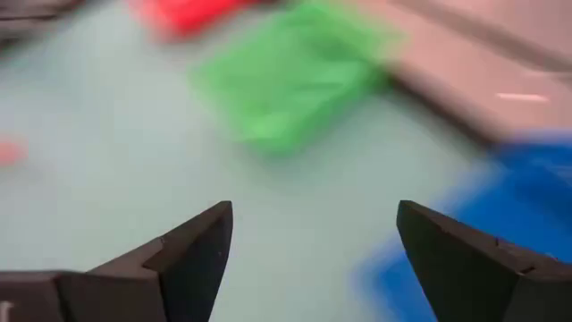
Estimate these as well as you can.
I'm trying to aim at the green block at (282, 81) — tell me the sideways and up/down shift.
Adjust 1.6 cm left and 2.9 cm up.

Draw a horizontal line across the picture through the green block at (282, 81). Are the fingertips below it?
Yes.

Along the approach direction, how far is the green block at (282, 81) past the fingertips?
22.0 cm more.

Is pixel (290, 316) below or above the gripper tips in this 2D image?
Pixel (290, 316) appears below the gripper tips in the 2D image.

